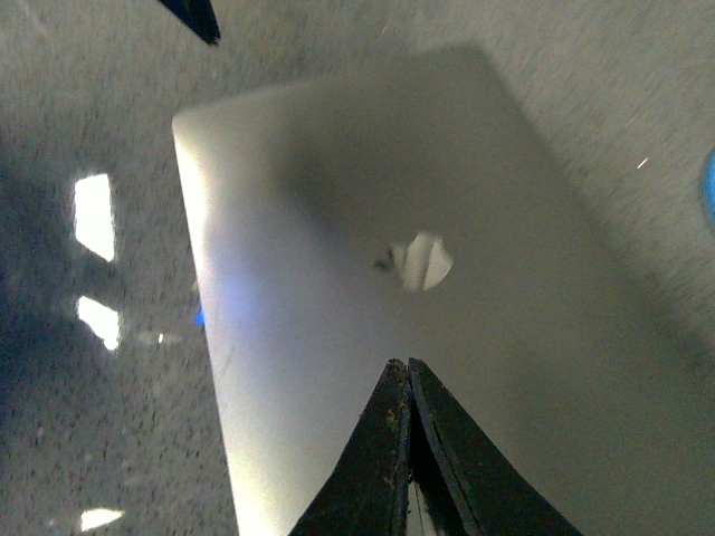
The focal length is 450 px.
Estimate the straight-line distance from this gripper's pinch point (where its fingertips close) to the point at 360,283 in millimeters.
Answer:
131

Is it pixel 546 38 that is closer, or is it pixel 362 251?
pixel 362 251

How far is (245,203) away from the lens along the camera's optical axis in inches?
9.80

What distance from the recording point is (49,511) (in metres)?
0.195

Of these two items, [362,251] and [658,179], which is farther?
[658,179]

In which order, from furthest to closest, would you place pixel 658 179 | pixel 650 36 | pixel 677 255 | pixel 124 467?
pixel 650 36 > pixel 658 179 > pixel 677 255 > pixel 124 467

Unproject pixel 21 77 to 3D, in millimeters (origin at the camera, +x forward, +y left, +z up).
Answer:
(317, 242, 141)

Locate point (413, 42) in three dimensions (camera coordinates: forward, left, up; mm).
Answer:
(328, -41, 171)

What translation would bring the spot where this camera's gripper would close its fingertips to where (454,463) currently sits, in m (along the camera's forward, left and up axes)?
(-0.032, -0.007, -0.007)

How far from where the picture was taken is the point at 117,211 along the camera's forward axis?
0.866 ft

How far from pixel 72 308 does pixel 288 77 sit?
0.667 feet

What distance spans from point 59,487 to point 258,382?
100 millimetres

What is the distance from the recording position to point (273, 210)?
24.8 centimetres

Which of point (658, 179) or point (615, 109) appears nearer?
point (658, 179)

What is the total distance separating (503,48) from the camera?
12.71 inches

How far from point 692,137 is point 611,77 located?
2.64 inches

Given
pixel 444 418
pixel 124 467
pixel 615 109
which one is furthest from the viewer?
pixel 615 109

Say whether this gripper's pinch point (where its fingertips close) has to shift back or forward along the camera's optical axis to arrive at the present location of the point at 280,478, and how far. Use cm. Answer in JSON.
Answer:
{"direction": "forward", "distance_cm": 8.8}

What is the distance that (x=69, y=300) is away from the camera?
23.9 centimetres

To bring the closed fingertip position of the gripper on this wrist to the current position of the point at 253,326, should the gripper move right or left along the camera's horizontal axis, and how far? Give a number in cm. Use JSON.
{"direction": "left", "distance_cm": 6.0}

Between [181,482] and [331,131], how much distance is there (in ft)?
0.681

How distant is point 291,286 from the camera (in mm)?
228

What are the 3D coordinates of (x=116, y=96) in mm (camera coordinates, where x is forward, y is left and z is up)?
(306, 168, 123)

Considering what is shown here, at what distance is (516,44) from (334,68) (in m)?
0.136

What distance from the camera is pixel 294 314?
0.728ft

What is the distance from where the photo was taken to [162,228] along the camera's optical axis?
25.9cm

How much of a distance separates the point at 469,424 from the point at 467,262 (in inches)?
6.54
